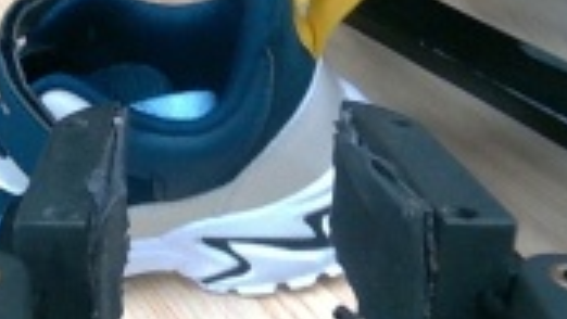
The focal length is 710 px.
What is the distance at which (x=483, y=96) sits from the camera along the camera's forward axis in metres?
0.300

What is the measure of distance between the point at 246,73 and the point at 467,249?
5.29 inches

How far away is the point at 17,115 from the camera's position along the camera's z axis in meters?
0.200

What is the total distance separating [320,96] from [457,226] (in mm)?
150

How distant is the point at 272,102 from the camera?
8.07 inches

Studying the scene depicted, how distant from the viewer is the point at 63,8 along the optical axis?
224 millimetres

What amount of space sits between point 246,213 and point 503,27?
0.164m

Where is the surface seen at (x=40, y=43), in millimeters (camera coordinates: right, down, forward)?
(-79, -38, 221)

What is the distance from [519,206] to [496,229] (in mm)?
202

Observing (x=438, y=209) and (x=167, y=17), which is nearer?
(x=438, y=209)

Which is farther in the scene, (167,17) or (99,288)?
(167,17)

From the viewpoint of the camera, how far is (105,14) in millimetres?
229

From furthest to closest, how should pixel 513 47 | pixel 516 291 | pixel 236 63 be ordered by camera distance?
pixel 513 47 → pixel 236 63 → pixel 516 291

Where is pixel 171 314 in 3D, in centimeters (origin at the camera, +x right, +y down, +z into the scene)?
(-4.1, 5.5, 25.2)

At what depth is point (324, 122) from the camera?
22.6cm

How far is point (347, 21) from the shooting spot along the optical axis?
1.119 ft

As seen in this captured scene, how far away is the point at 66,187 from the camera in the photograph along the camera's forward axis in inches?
3.05

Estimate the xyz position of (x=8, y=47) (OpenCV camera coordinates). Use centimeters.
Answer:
(-8.6, -3.5, 20.9)

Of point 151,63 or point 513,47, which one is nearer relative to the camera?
point 151,63

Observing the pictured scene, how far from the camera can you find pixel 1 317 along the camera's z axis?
6.2 cm

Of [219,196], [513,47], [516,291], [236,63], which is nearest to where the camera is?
[516,291]

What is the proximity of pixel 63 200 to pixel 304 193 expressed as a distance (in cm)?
16.3

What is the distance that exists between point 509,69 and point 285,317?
0.442 feet
